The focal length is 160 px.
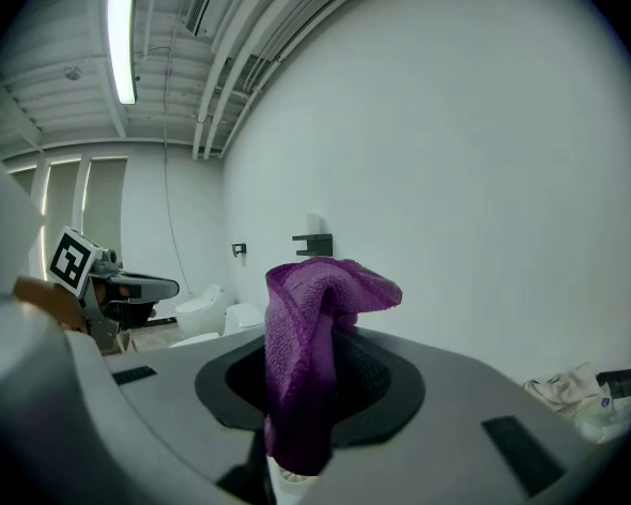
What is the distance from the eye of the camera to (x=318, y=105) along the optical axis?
63.4cm

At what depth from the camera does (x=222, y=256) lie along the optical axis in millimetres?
2366

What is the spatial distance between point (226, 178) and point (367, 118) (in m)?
2.307

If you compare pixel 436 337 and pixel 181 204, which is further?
pixel 181 204

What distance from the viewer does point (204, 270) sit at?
7.227 feet

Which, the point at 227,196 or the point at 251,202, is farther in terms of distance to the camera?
the point at 227,196

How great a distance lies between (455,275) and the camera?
35.2 centimetres

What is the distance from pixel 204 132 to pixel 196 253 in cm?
176.0

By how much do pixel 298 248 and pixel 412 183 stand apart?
1.986 feet

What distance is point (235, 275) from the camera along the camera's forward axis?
6.319 ft

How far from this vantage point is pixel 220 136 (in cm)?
198.1

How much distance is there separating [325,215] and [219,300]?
1660 millimetres

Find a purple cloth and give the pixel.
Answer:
(318, 293)

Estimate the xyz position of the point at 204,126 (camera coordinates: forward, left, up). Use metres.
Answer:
(1.538, 1.454, 1.647)

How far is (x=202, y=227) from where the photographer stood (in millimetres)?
2169

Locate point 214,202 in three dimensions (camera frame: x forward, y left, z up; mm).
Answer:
(2258, 1606, 785)

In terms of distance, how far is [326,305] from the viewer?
95mm

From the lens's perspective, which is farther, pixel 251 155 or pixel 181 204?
pixel 181 204
